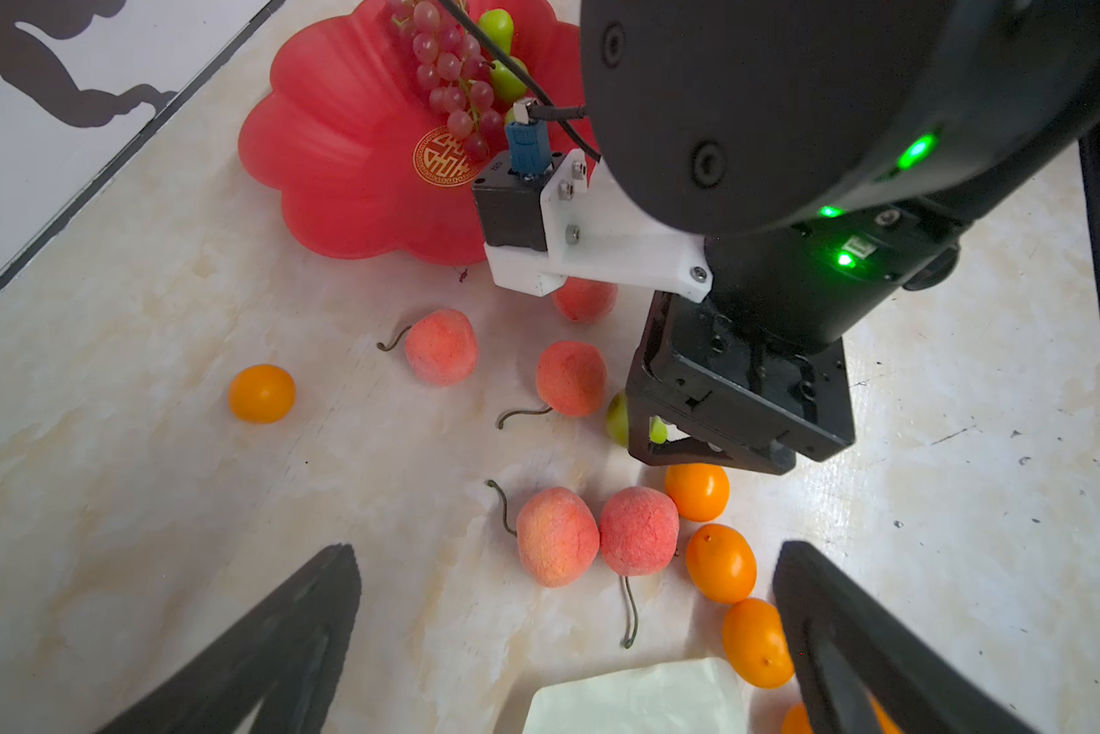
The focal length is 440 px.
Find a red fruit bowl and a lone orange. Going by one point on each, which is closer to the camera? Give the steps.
Red fruit bowl: pixel (346, 146), depth ≈ 34.1 cm
Lone orange: pixel (263, 392), depth ≈ 24.8 cm
Compare the depths: 24.8 < 34.1
Answer: lone orange
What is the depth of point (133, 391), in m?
0.28
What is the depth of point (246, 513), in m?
0.25
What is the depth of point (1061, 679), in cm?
21.7
